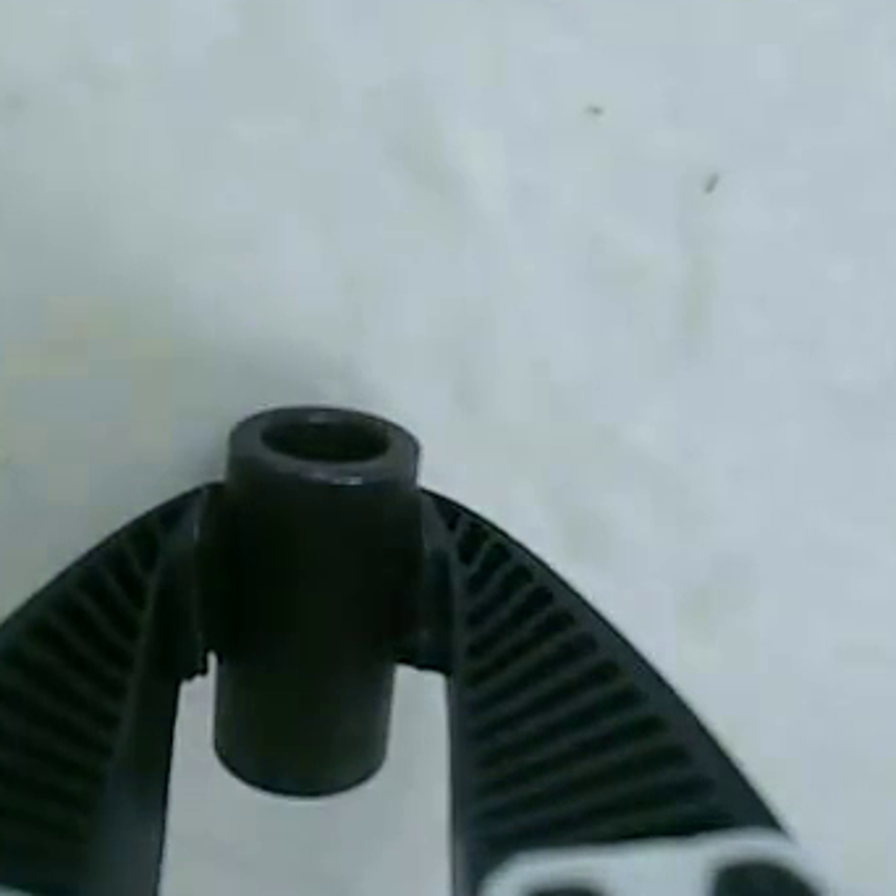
The black sleeve at (315, 630) is approximately 24 millimetres in width.
Going straight from the black sleeve at (315, 630) to the white table at (761, 66) covers 73 millimetres.
The longest side of the black sleeve at (315, 630) is approximately 41 millimetres.
